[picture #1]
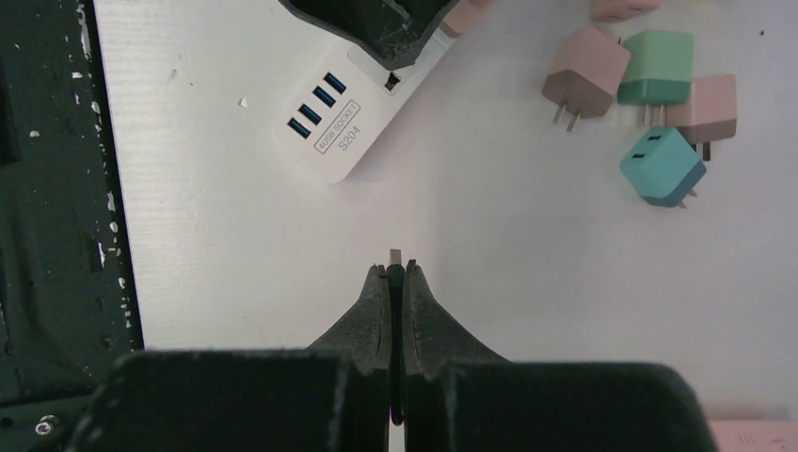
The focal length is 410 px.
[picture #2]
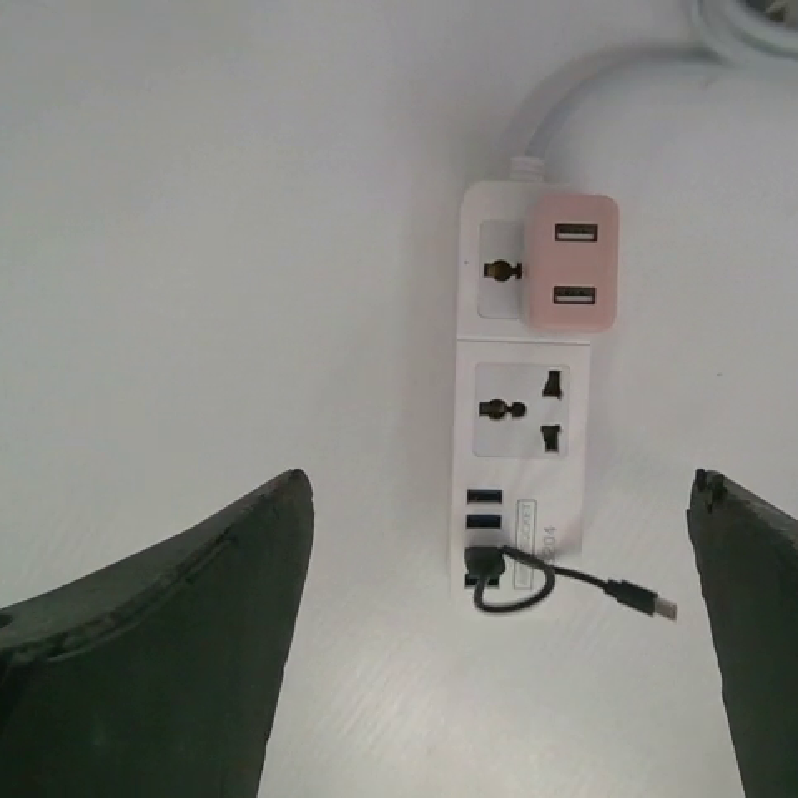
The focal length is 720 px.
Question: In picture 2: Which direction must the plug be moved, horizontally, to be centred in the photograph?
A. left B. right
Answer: A.

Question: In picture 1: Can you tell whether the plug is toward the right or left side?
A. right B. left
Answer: A.

